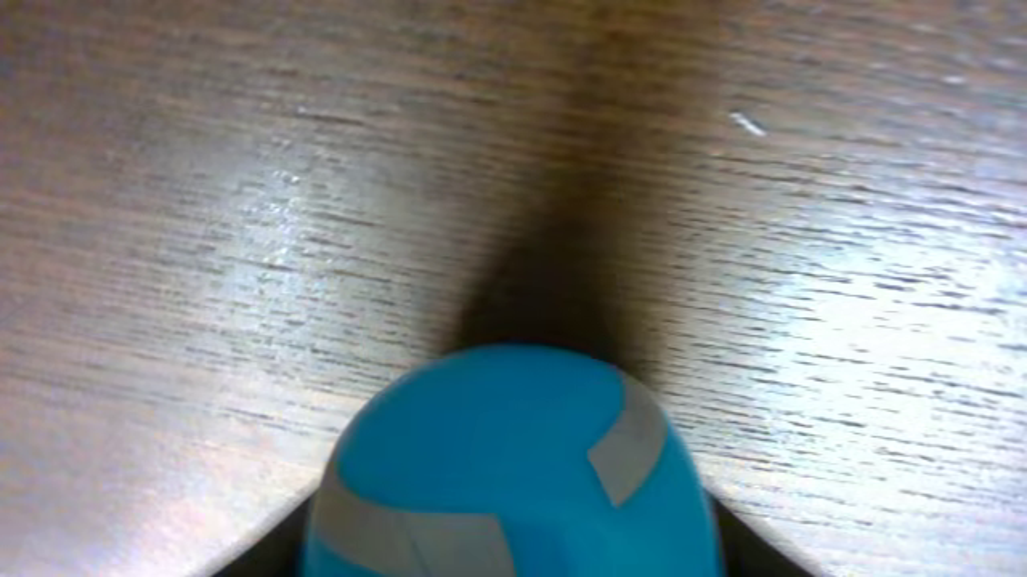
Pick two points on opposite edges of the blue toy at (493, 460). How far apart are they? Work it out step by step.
True size ≈ 4.8 cm
Endpoints: (331, 460), (690, 460)
Size in pixels = 690 - 331 = 359 px
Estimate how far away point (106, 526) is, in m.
0.19
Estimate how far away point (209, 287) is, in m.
0.09
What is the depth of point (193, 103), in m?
0.07
